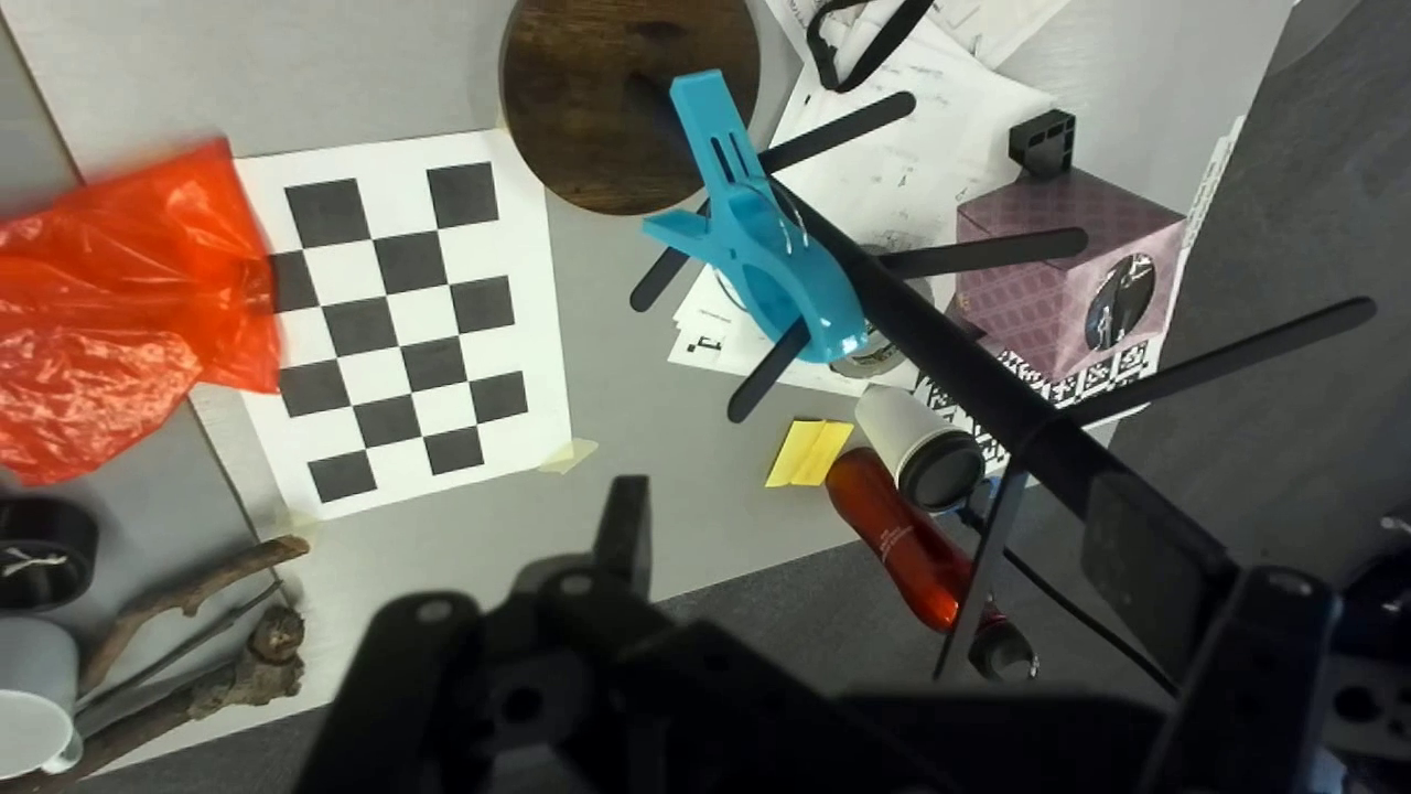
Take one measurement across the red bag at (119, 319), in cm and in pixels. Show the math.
Real size ≈ 13.9 cm
Edge pixels: (70, 192), (159, 423)
Size in pixels = √((159 - 70)² + (423 - 192)²) = 248 px
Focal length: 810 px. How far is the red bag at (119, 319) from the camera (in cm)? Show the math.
Depth = focal length × real size / size in pixels = 810 × 13.9 / 248 = 45.4 cm
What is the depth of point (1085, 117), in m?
0.676
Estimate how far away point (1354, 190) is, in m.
2.166
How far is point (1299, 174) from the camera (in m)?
2.028
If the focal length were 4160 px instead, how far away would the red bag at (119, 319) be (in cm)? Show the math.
Depth = focal length × real size / size in pixels = 4160 × 13.9 / 248 = 233.2 cm
